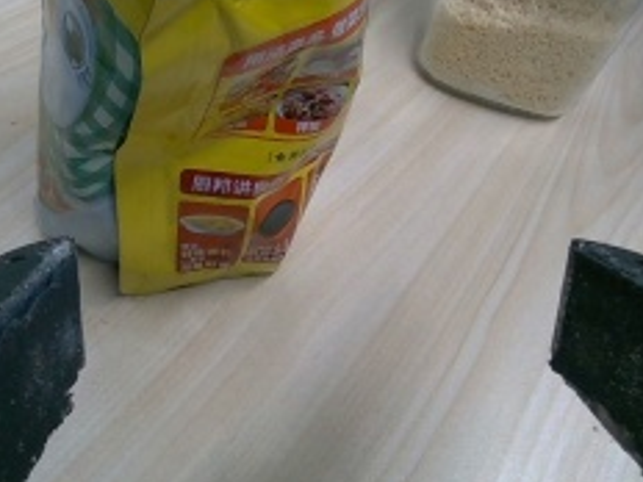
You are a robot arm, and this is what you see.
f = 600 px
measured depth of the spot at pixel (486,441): 164 mm
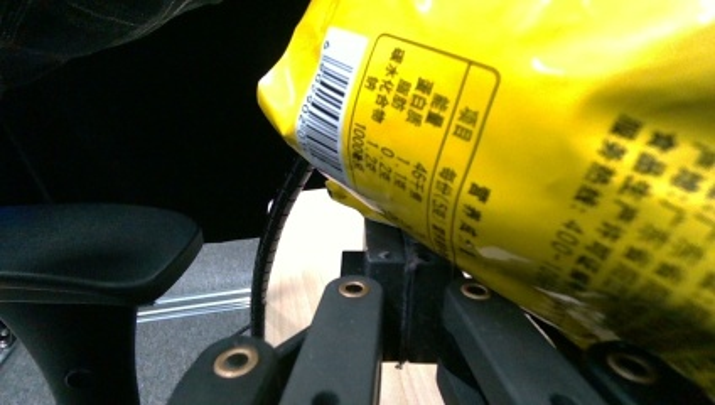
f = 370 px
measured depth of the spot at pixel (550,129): 63 mm
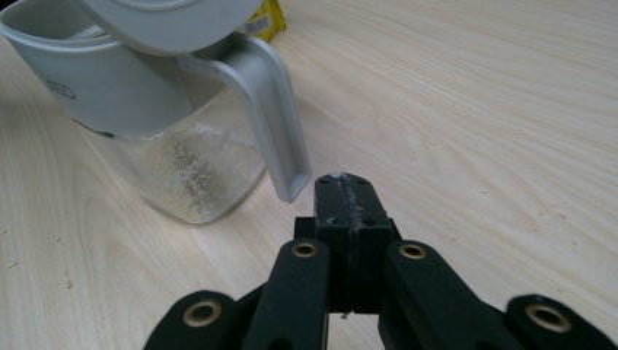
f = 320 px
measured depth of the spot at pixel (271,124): 124 mm
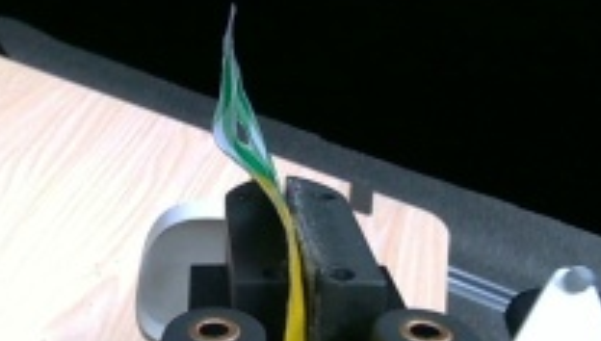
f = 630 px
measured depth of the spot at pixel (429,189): 1746 mm
